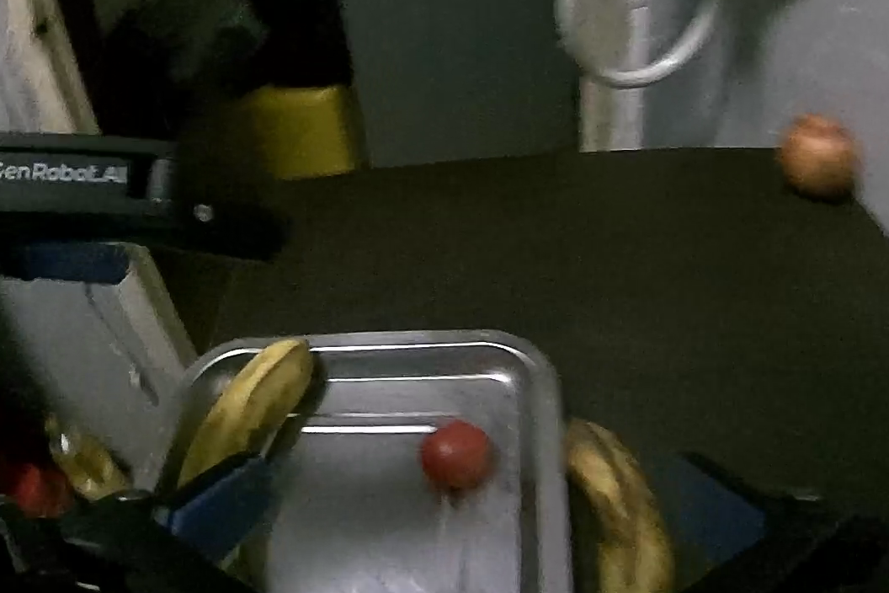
> Ranked by vertical place in the image, with rank 1 nearest the top edge, which of the round brownish fruit at (818, 155) or the red fruit at (457, 454) has the lower-numbered rank?
The round brownish fruit.
> If a torch held at the camera lights two identical objects, which ends up lit more strongly, the red fruit at (457, 454) or the round brownish fruit at (818, 155)?
The red fruit.
> If the red fruit at (457, 454) were put where the round brownish fruit at (818, 155) is and the round brownish fruit at (818, 155) where the red fruit at (457, 454) is, would the round brownish fruit at (818, 155) be moving toward the camera?
Yes.
> After releasing the red fruit at (457, 454), which way in the camera image should the wrist move to get to the round brownish fruit at (818, 155), left or right?
Right.
> A vertical partition drawn in the image halfway between the round brownish fruit at (818, 155) and the red fruit at (457, 454) splits the picture in two. Which part holds the red fruit at (457, 454): left or right?
Left.
